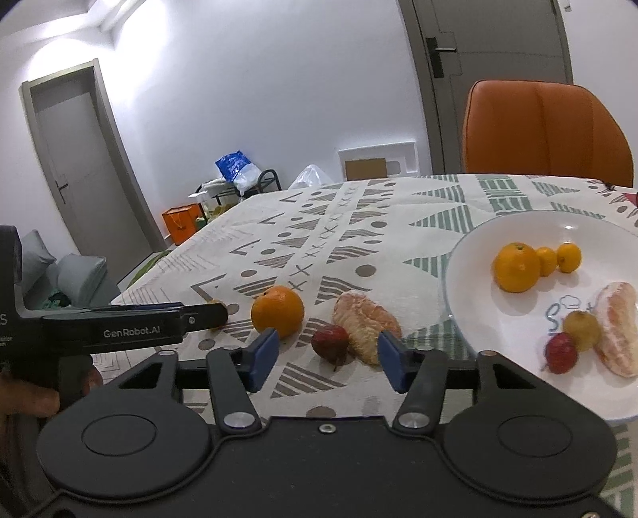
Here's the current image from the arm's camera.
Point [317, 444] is four inches above the table.
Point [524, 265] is one inch above the table.
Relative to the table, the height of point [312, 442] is four inches.
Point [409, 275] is zero inches above the table.
